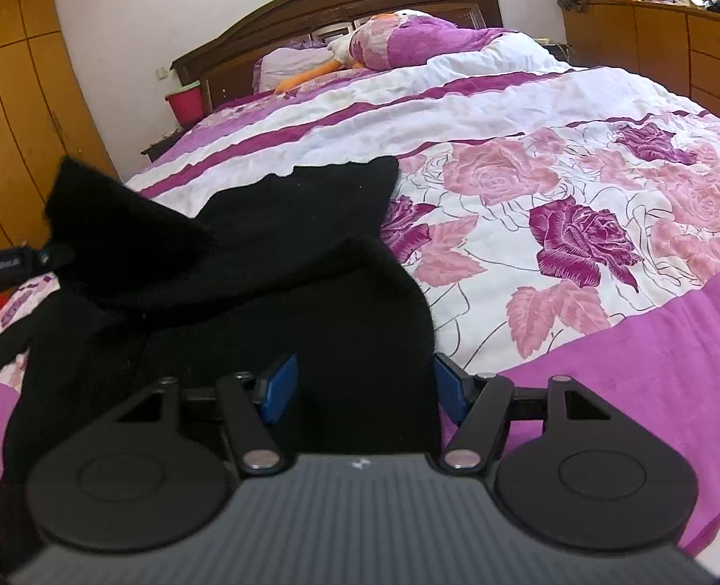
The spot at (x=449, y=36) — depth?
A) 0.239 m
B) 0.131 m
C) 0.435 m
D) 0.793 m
D)
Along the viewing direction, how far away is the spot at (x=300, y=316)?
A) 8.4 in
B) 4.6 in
A)
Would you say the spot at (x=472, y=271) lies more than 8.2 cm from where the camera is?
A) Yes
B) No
A)
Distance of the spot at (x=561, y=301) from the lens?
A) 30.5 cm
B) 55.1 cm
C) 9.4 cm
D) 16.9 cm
D)
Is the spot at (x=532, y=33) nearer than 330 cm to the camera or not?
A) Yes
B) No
A)
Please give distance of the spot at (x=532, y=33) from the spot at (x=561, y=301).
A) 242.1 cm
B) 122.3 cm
A)
